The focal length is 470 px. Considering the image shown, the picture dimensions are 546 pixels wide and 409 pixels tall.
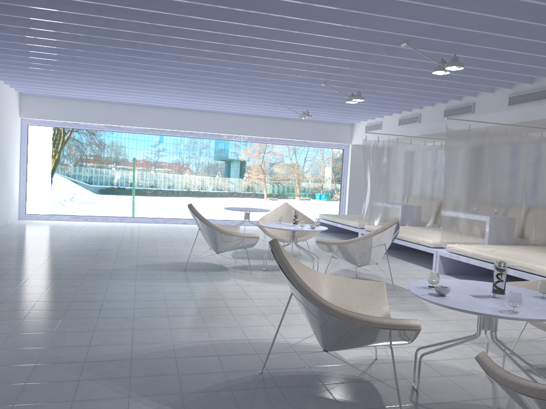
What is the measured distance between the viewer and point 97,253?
610 cm

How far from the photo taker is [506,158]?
20.4ft

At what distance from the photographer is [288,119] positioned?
1058cm

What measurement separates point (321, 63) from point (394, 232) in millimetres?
2156

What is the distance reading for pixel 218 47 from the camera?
5208 mm

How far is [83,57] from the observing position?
229 inches

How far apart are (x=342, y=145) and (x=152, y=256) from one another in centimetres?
629

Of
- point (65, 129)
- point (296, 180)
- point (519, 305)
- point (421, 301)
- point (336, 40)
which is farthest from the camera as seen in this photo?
point (296, 180)

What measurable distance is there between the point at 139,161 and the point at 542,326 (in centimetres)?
1006

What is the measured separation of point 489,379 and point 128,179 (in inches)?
396

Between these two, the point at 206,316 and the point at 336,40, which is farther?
the point at 336,40

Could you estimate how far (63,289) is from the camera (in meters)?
4.20

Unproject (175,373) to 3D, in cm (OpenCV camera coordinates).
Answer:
(-53, 92, 257)

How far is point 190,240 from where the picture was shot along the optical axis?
7817mm

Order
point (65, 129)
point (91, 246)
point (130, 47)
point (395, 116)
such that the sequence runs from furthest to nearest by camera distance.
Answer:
point (65, 129) > point (395, 116) > point (91, 246) > point (130, 47)

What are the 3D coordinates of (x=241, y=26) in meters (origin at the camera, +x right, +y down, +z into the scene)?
(-0.31, -1.72, 4.56)

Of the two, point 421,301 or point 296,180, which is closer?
point 421,301

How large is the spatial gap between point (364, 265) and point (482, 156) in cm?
240

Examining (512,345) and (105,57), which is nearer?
(512,345)

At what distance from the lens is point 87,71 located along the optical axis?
681cm

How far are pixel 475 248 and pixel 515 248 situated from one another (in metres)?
0.60

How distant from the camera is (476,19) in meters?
4.05

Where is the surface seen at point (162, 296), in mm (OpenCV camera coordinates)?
(-971, 812, 4151)
